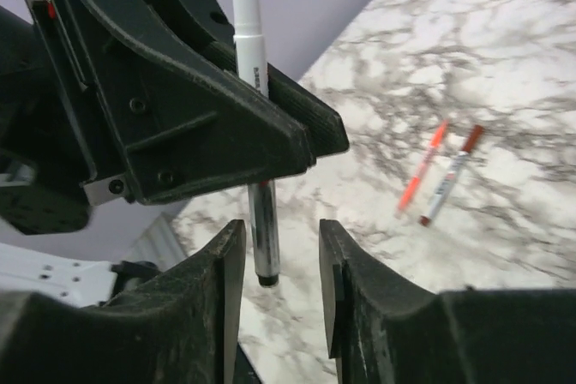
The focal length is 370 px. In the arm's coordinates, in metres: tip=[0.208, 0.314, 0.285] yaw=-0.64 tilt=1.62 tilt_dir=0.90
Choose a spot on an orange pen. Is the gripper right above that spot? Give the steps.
Orange pen: at (412, 186)
Where the gripper would land: (284, 226)
Error right in the image ≈ 0.010 m
Error up in the image ≈ 0.213 m
Image right, in the arm's axes = (cos(yaw), sin(yaw)) = (cos(-0.64), sin(-0.64)) = (0.802, -0.597)
Image up, in the arm's axes = (-sin(yaw), cos(yaw)) = (0.597, 0.802)
Move = error right × image right + error up × image up = 0.010 × (0.802, -0.597) + 0.213 × (0.597, 0.802) = (0.135, 0.165) m
New position = tip + move = (0.208, 0.314) + (0.135, 0.165) = (0.343, 0.479) m
Length of the move = √(0.135² + 0.165²) = 0.213 m
Lined up (within 0.02 m)? 0.213 ≥ 0.02, so no
